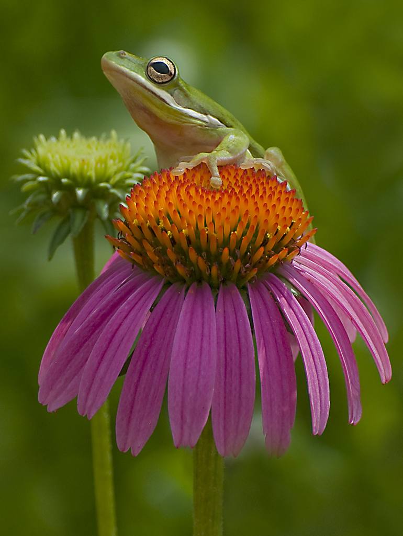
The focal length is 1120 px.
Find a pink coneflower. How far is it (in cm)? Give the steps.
Position in the image: (211, 316)
Edges: (42, 364), (350, 276)
Apparent span = √((350 - 42)² + (364 - 276)²) = 320 px
Real span ≈ 5.1 cm
Distance from the camera = focal length · real span / apparent span = 1120 · 5.1 / 320 = 17.9 cm
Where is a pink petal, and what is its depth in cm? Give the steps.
Position in the image: (273, 369)
Edges: (259, 281), (283, 453)
Apparent span = √((283 - 259)² + (453 - 281)²) = 174 px
Real span ≈ 2.6 cm
Distance from the camera = focal length · real span / apparent span = 1120 · 2.6 / 174 = 16.7 cm
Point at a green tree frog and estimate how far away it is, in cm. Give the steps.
Position in the image: (187, 121)
Edges: (101, 60), (304, 203)
Apparent span = √((304 - 101)² + (203 - 60)²) = 248 px
Real span ≈ 4.4 cm
Distance from the camera = focal length · real span / apparent span = 1120 · 4.4 / 248 = 19.9 cm
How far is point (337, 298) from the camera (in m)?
0.182
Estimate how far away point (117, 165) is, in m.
0.228
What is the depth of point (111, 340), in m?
0.171
